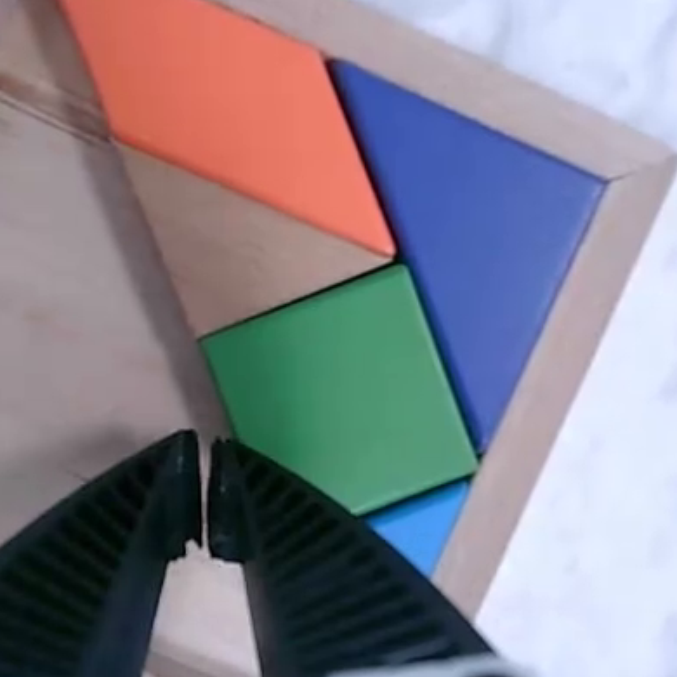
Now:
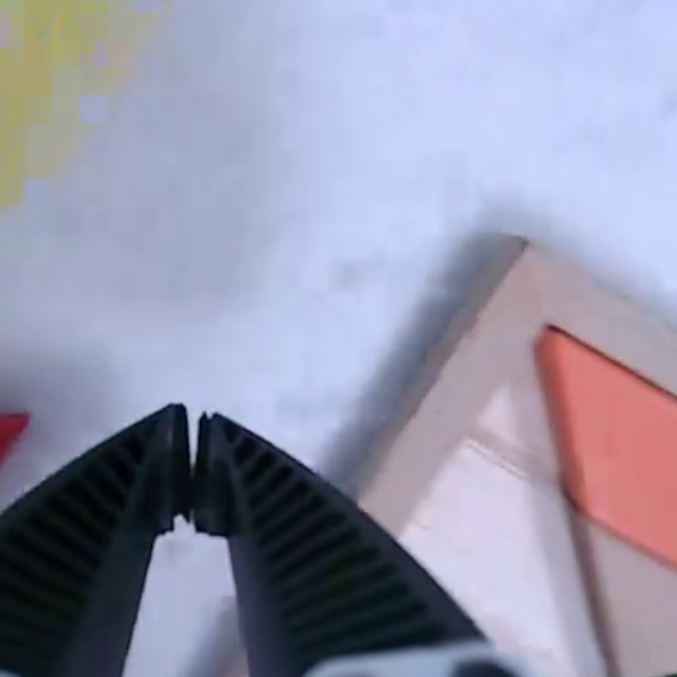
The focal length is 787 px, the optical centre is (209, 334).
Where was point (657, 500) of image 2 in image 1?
[193, 117]
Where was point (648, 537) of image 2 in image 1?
[194, 162]
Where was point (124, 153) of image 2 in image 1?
out of view
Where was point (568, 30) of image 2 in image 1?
out of view
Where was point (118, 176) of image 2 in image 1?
out of view
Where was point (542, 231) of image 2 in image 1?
out of view
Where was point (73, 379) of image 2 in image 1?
out of view
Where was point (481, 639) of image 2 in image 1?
on the gripper
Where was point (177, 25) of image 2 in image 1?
out of view
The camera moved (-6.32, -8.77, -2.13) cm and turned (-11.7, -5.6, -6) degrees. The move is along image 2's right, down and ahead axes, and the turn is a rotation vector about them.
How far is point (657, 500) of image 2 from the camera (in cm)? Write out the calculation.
Same point in image 1: (193, 117)
Lens distortion: small
With the camera's turn undone = (193, 117) rotated by (11.7, 5.6, 6) degrees = (306, -67)
Shift in y = -67 - 500 = -567 px
Pixels from centre = -67 - 334 = -401 px
Depth = (focal length · move down - pixels from centre · move ahead) / shift = (787 · (-8.77) - (-401) · (-2.13)) / (-567) = (-6901.99 - 854.13) / (-567) = -7756.12 / (-567) = 13.7 cm
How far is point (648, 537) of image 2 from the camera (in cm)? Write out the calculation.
Same point in image 1: (194, 162)
Lens distortion: small
With the camera's turn undone = (194, 162) rotated by (11.7, 5.6, 6) degrees = (301, -14)
Shift in y = -14 - 537 = -551 px
Pixels from centre = -14 - 334 = -348 px
Depth = (focal length · move down - pixels from centre · move ahead) / shift = (787 · (-8.77) - (-348) · (-2.13)) / (-551) = (-6901.99 - 741.24) / (-551) = -7643.23 / (-551) = 13.9 cm
